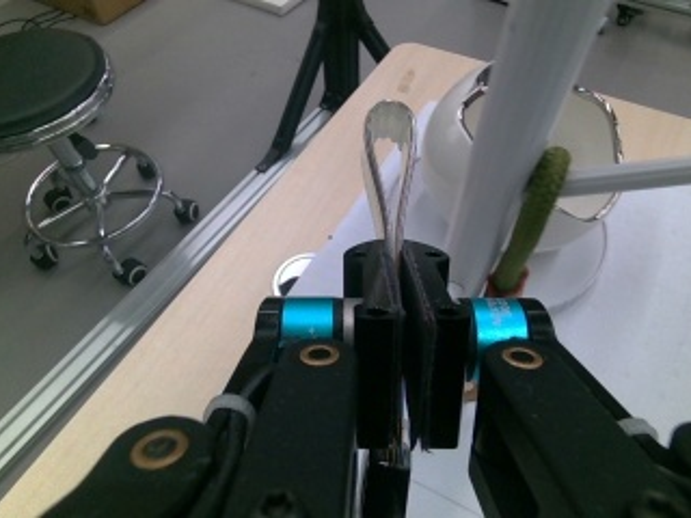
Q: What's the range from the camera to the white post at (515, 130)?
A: In camera coordinates, the white post at (515, 130) has a depth of 12 centimeters.
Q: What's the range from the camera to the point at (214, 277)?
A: In camera coordinates, the point at (214, 277) has a depth of 37 centimeters.
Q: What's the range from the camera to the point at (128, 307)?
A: In camera coordinates, the point at (128, 307) has a depth of 105 centimeters.
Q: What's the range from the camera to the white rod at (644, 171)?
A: In camera coordinates, the white rod at (644, 171) has a depth of 12 centimeters.
